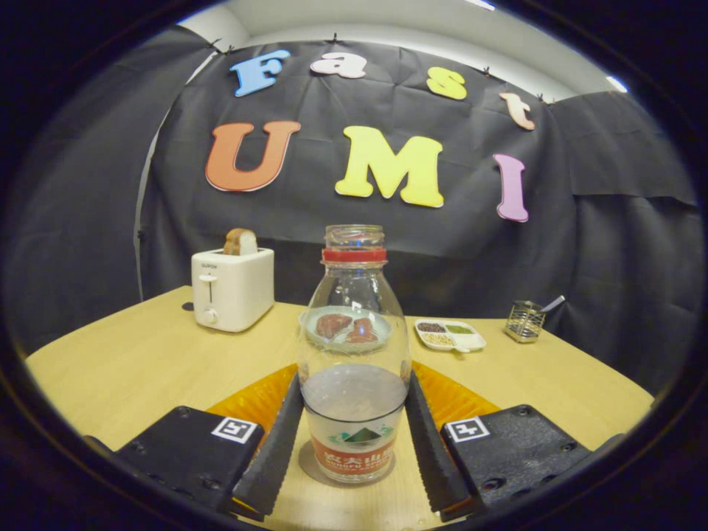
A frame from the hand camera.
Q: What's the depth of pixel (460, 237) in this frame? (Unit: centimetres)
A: 72.6cm
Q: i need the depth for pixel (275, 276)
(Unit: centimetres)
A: 66.7cm
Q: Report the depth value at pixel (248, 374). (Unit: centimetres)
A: 28.9cm
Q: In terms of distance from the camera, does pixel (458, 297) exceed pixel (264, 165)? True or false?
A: true
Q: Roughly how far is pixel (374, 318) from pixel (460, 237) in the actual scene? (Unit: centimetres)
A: 72.3cm
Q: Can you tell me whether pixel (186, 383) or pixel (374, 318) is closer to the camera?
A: pixel (374, 318)
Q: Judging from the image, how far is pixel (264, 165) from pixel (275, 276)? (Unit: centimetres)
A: 39.1cm
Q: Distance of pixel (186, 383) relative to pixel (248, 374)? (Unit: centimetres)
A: 9.6cm
